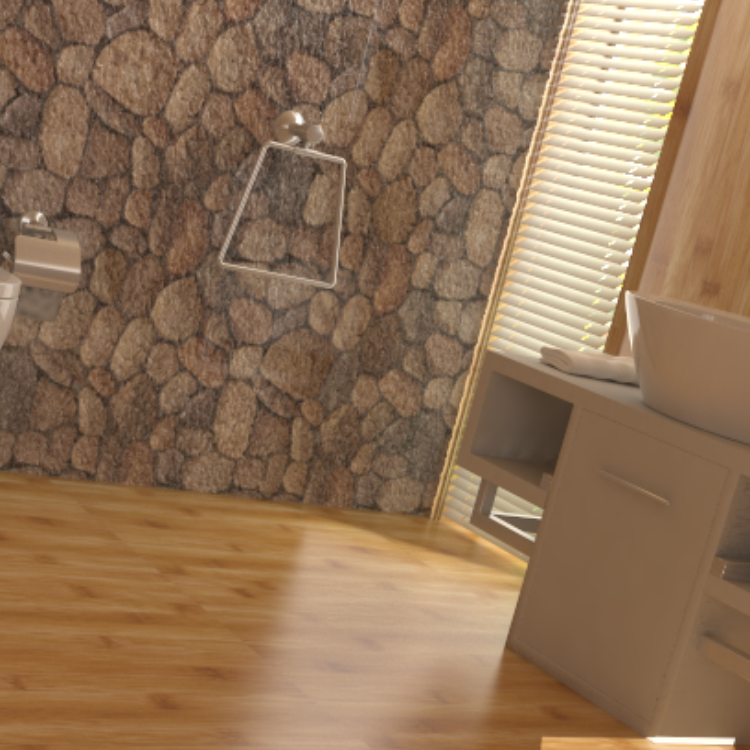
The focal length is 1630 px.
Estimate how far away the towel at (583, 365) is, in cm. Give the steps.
Edges: (540, 355), (637, 372)
Actual size ≈ 21.6 cm
Size in pixels = sqrt((637 - 540)^2 + (372 - 355)^2) = 98 px
Depth = focal length * actual size / size in pixels = 1630 * 21.6 / 98 = 359.3 cm
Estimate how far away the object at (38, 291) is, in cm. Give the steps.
Edges: (38, 260), (38, 321)
Actual size ≈ 13.4 cm
Size in pixels = 321 - 260 = 61 px
Depth = focal length * actual size / size in pixels = 1630 * 13.4 / 61 = 358.1 cm
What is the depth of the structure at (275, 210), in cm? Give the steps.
Edges: (296, 110), (262, 274)
Actual size ≈ 40.0 cm
Size in pixels = sqrt((296 - 262)^2 + (274 - 110)^2) = 167 px
Depth = focal length * actual size / size in pixels = 1630 * 40.0 / 167 = 390.4 cm
